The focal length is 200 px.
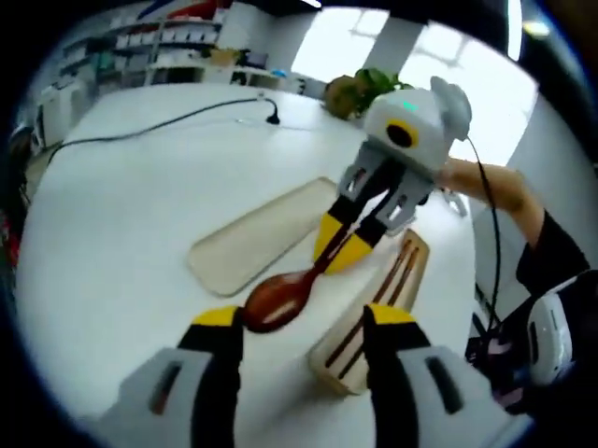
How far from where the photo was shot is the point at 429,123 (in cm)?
9.3

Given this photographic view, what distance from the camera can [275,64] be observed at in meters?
3.333

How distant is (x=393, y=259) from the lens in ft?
0.752

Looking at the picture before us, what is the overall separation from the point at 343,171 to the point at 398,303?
0.265m

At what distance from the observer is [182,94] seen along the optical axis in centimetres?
44.5

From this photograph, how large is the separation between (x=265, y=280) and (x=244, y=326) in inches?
1.54

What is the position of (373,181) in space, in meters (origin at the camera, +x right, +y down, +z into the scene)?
(0.065, -0.038, 0.174)

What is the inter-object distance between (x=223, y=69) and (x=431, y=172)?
283.5 centimetres

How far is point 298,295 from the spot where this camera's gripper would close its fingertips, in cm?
1.5

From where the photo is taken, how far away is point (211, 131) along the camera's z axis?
0.306 meters

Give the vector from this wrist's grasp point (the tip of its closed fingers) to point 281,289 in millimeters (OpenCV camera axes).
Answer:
(-14, -1, 12)

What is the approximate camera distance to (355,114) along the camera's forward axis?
34.87 inches

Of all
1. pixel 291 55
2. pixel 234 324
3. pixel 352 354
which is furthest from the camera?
pixel 291 55

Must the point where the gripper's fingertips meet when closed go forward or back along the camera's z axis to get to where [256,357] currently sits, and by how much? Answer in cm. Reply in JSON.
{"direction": "back", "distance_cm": 2.0}

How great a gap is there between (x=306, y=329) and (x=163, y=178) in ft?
0.719

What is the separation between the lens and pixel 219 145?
277 millimetres

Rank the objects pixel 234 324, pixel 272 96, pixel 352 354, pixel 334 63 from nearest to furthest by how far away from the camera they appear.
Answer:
pixel 234 324
pixel 352 354
pixel 272 96
pixel 334 63

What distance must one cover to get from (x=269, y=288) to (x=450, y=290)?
0.279 meters

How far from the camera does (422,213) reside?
39.0 centimetres

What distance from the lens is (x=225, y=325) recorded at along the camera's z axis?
0.261ft

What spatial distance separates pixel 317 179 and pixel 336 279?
0.557 ft

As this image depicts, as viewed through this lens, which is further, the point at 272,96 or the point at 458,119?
the point at 272,96

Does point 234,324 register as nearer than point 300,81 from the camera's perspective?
Yes

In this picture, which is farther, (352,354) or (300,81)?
(300,81)

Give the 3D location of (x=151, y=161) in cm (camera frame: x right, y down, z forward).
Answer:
(-20.5, -8.1, 19.5)

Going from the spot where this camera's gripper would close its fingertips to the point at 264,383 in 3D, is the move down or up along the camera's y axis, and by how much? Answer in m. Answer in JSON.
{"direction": "down", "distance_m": 0.054}

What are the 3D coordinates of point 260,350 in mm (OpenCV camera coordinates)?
(-30, 87, 108)
